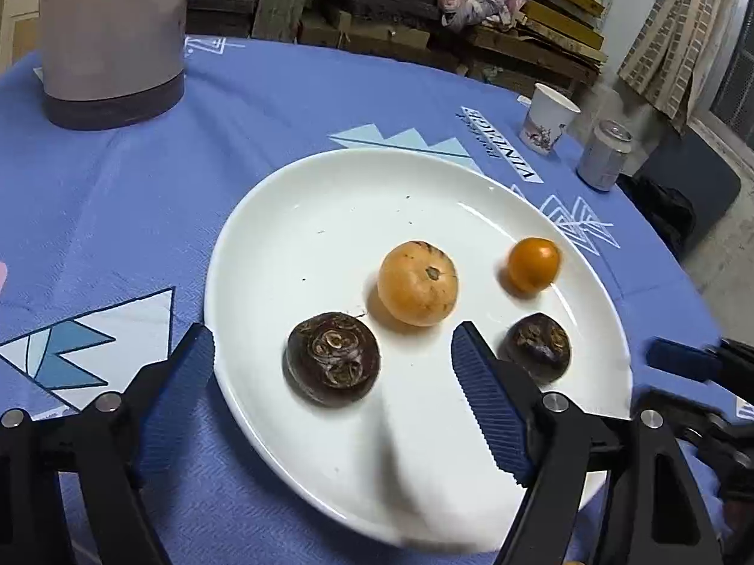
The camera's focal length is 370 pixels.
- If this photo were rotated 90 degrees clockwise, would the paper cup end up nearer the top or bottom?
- Bottom
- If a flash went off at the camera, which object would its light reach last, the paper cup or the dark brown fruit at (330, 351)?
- The paper cup
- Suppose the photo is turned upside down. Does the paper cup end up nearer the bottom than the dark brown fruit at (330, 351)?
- Yes
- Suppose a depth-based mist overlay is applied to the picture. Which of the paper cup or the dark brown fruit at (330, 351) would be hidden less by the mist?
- The dark brown fruit
